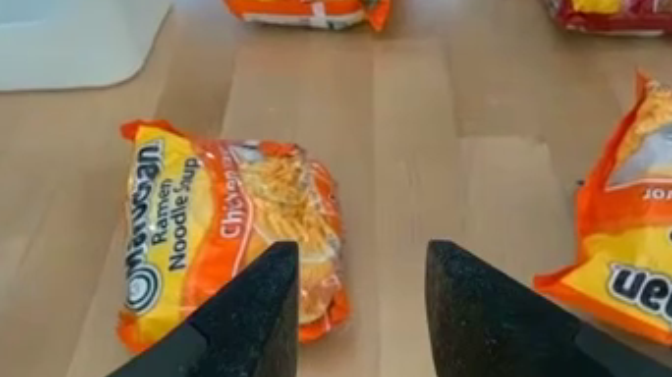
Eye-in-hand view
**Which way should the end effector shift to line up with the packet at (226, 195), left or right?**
Pretty sure it's left.

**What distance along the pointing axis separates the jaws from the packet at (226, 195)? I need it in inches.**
About 7 inches, forward only.

